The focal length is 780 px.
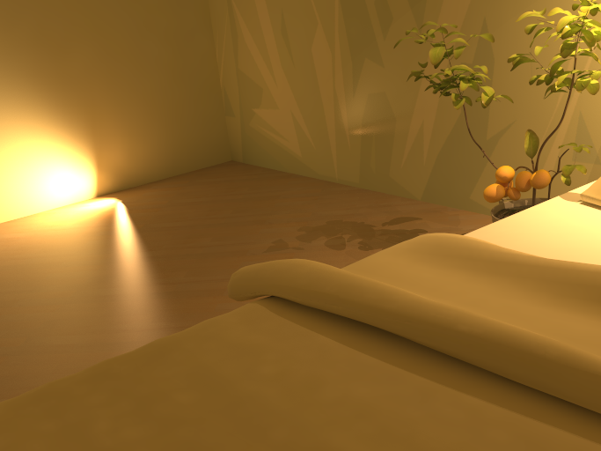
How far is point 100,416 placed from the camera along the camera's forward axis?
1197 mm

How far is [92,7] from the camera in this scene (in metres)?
4.08

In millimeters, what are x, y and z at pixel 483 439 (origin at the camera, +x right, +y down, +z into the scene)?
(238, 279, 1026)

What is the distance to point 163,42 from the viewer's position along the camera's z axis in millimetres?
4361

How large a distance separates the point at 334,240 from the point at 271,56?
141 centimetres

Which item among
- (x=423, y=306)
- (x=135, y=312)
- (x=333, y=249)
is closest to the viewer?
(x=423, y=306)

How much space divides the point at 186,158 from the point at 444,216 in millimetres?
1867

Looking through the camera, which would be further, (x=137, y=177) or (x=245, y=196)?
(x=137, y=177)

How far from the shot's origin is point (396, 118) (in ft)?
11.4

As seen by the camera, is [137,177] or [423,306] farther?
[137,177]

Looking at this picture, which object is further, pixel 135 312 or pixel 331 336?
pixel 135 312

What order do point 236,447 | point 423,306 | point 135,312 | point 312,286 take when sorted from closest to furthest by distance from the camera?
point 236,447, point 423,306, point 312,286, point 135,312

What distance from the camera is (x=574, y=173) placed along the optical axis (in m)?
2.81

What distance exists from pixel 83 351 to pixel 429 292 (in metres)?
1.33

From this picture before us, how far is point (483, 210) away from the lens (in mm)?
3219

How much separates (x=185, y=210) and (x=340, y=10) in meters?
1.21

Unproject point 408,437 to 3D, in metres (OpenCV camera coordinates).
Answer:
(0.14, 0.28, 1.05)

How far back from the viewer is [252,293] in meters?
1.57

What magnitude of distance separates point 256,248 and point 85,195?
1506mm

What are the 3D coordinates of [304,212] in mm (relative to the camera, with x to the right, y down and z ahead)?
(16, -59, 3548)

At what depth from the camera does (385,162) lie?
11.9 ft

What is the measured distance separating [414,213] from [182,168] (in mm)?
1732

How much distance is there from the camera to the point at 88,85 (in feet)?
13.6
